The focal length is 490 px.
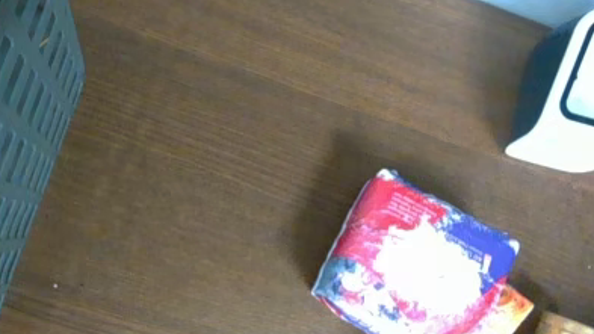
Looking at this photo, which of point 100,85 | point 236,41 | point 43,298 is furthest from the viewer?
point 236,41

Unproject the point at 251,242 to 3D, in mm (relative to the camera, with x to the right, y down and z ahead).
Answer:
(-41, 68, 436)

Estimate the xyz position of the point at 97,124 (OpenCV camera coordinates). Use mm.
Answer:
(-179, -38, 428)

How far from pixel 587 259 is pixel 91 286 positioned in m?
0.465

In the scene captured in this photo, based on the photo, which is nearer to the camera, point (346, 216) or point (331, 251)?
point (331, 251)

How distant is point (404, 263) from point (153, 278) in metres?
0.212

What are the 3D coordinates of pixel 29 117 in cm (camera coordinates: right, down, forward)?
(-16.4, -3.1, 28.8)

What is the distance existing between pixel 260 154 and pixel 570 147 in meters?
0.272

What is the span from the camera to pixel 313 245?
1.464 feet

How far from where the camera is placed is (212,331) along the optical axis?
0.416 metres

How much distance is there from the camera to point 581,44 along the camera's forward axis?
1.429 ft

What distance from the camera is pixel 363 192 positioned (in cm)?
42.8

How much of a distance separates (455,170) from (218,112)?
23.1cm

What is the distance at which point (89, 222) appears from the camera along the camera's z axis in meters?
0.411

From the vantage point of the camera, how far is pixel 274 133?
0.457 meters

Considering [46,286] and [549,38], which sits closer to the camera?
[46,286]

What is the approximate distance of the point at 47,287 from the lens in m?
0.395

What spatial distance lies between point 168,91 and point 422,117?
0.789 ft

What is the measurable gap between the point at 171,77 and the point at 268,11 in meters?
0.112

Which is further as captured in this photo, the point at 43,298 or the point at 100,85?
the point at 100,85

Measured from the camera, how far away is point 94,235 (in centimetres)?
41.0

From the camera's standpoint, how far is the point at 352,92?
1.570 feet

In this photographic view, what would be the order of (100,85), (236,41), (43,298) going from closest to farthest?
(43,298), (100,85), (236,41)
